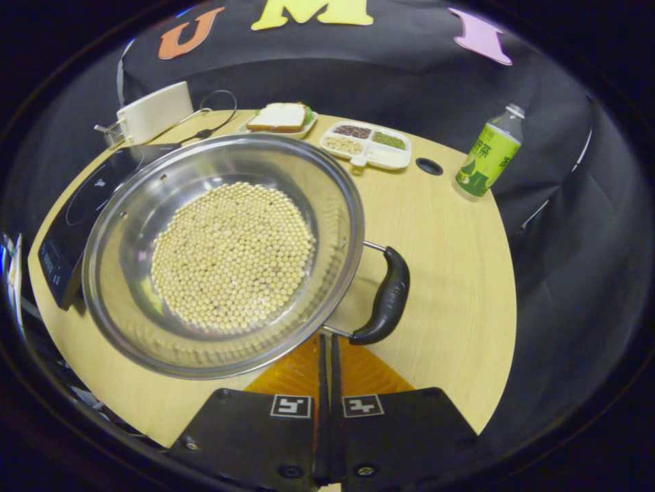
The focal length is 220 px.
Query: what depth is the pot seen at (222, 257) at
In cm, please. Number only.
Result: 21.2
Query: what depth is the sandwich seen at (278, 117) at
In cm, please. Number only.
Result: 36.0
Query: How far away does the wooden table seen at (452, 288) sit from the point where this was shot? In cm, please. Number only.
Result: 21.8
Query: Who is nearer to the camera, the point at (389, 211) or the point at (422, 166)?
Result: point at (389, 211)
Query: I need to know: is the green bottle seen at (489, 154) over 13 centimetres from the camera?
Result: Yes
